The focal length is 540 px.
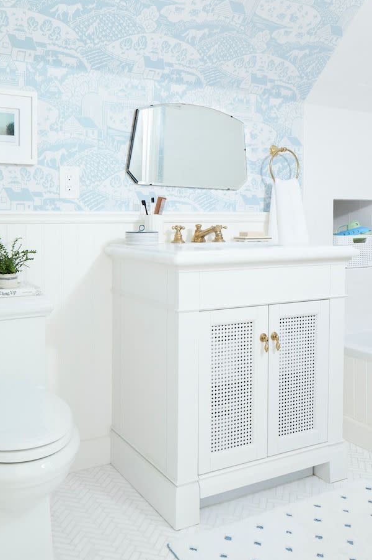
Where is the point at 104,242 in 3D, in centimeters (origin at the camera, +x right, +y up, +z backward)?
(-34, 16, -228)

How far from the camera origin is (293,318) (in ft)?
6.72

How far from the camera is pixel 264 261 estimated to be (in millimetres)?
1936

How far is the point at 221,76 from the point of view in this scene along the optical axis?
2457 mm

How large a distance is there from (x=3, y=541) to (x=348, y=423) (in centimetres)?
172

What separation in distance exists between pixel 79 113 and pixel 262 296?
104 centimetres

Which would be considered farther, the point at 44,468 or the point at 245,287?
the point at 245,287

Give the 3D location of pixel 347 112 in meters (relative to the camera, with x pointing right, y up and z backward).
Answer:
(0.88, 0.91, -3.02)

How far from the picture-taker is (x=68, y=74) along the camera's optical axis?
2153mm

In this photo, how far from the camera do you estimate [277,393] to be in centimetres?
202

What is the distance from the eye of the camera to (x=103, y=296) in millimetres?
2306

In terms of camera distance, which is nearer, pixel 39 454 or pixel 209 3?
pixel 39 454

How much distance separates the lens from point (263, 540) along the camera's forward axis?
1761 mm

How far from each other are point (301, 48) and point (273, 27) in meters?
0.24

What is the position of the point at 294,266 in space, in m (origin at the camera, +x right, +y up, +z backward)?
(0.40, 0.05, -2.03)

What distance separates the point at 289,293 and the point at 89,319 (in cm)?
84

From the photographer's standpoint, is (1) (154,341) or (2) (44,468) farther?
(1) (154,341)

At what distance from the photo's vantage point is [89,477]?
7.24 feet

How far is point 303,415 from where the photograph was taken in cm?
211

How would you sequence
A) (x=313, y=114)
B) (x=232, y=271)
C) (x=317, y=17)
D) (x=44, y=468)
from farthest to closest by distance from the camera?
(x=313, y=114)
(x=317, y=17)
(x=232, y=271)
(x=44, y=468)

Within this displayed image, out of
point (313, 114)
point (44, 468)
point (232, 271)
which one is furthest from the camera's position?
point (313, 114)

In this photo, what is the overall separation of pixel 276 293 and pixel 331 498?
0.80 metres

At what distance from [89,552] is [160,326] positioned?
2.49 feet
